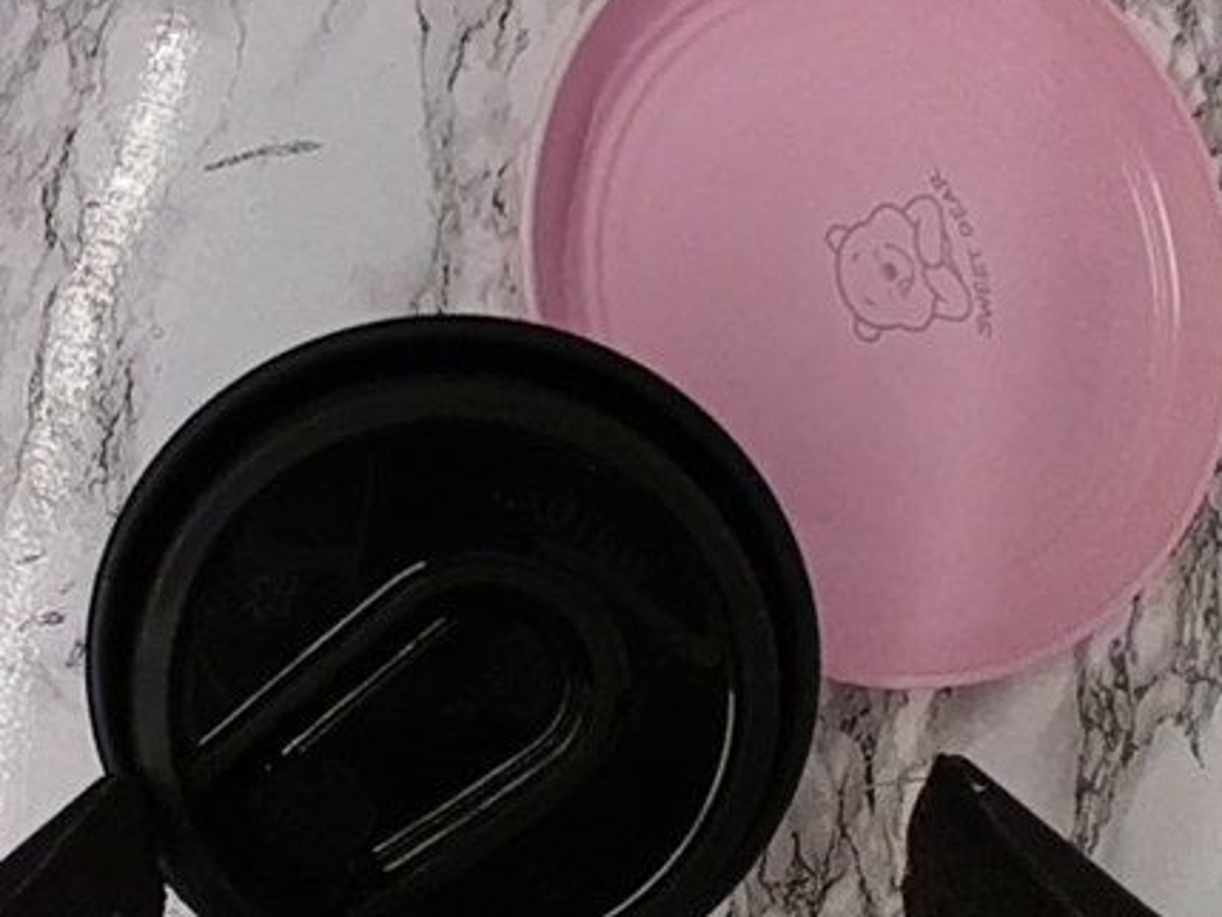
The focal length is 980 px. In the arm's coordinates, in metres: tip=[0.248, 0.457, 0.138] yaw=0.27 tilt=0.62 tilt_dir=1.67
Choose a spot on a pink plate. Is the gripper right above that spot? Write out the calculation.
Pink plate: at (875, 183)
Where the gripper would land: (527, 812)
Offset right in the image ≈ 0.104 m
Offset up in the image ≈ 0.112 m
Image right, in the arm's axes = (cos(yaw), sin(yaw)) = (cos(0.27), sin(0.27)) = (0.964, 0.267)
Image up, in the arm's axes = (-sin(yaw), cos(yaw)) = (-0.267, 0.964)
Move = offset right × image right + offset up × image up = 0.104 × (0.964, 0.267) + 0.112 × (-0.267, 0.964) = (0.070, 0.136) m
Goal = tip + move = (0.248, 0.457) + (0.070, 0.136) = (0.318, 0.593) m
Distance to move = √(0.070² + 0.136²) = 0.153 m
Lined up (within 0.02 m)? 0.153 ≥ 0.02, so no
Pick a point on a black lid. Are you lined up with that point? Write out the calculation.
Black lid: at (451, 639)
Where the gripper would land: (527, 812)
Offset right in the image ≈ -0.008 m
Offset up in the image ≈ 0.020 m
Image right, in the arm's axes = (cos(yaw), sin(yaw)) = (cos(0.27), sin(0.27)) = (0.964, 0.267)
Image up, in the arm's axes = (-sin(yaw), cos(yaw)) = (-0.267, 0.964)
Move = offset right × image right + offset up × image up = -0.008 × (0.964, 0.267) + 0.020 × (-0.267, 0.964) = (-0.013, 0.017) m
Goal = tip + move = (0.248, 0.457) + (-0.013, 0.017) = (0.235, 0.474) m
Distance to move = √((-0.013)² + 0.017²) = 0.021 m
Lined up (within 0.02 m)? 0.021 ≥ 0.02, so no
